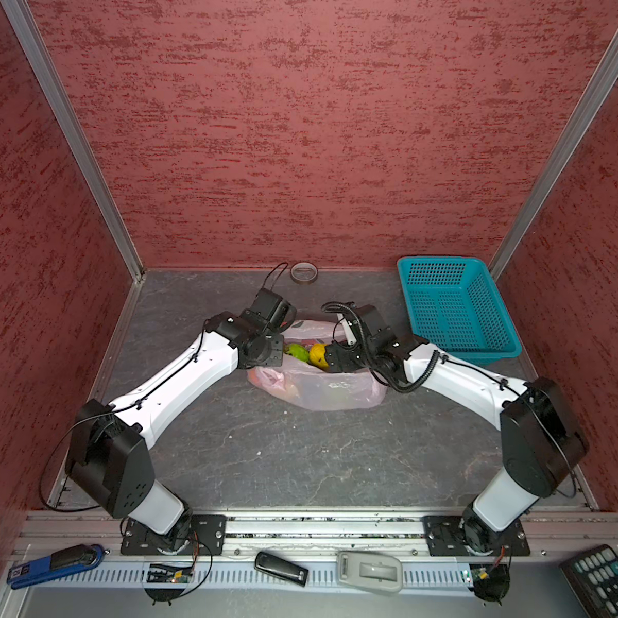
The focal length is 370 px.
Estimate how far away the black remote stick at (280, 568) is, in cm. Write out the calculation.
Opposite edges: (254, 557), (307, 578)
Real size ≈ 11.0 cm
Apparent size = √((307 - 254)² + (578 - 557)²) = 57 px
Distance from the camera = focal length × real size / apparent size = 370 × 11.0 / 57 = 71.4 cm
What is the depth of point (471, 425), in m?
0.914
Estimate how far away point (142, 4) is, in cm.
72.1
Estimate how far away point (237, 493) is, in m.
0.807
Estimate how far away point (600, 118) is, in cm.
84.8
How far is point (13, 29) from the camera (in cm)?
73.0
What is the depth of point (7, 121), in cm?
70.4
